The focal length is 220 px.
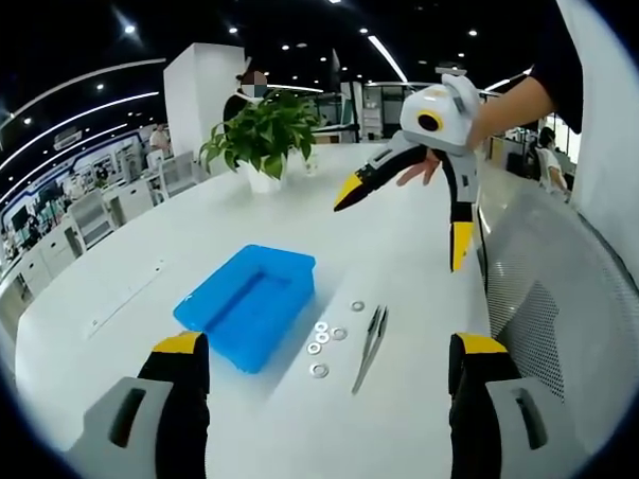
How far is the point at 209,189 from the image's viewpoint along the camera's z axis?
0.921 m

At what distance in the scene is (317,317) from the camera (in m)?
0.272

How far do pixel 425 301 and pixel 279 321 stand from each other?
0.621 feet

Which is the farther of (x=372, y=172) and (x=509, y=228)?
(x=509, y=228)

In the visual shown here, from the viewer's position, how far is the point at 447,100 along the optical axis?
6.18 inches

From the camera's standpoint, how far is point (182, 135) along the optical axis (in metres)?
2.754

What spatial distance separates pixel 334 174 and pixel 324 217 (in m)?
0.398

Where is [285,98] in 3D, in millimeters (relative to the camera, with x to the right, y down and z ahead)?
(-110, -442, 598)

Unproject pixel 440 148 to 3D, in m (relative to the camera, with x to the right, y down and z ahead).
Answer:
(0.132, -0.100, 0.207)

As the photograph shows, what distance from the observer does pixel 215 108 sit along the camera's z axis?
261.6 centimetres

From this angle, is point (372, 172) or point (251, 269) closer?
point (372, 172)

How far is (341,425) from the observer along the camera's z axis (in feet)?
0.489

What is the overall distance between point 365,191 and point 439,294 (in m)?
0.176

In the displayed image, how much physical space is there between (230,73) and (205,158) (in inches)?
128.27

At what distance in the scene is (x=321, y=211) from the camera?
0.555 metres

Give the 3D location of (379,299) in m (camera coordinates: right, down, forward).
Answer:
(0.080, 0.080, 0.285)

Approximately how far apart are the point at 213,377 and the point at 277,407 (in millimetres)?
83

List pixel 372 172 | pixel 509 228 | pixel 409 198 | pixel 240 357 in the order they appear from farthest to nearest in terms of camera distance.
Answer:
pixel 409 198, pixel 509 228, pixel 372 172, pixel 240 357

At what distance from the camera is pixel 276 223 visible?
0.524 meters

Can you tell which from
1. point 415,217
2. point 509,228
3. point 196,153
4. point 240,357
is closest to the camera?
point 240,357

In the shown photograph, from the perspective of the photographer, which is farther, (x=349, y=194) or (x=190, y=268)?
(x=190, y=268)

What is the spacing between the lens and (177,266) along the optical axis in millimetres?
400

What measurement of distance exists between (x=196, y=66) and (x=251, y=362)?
3.593 m
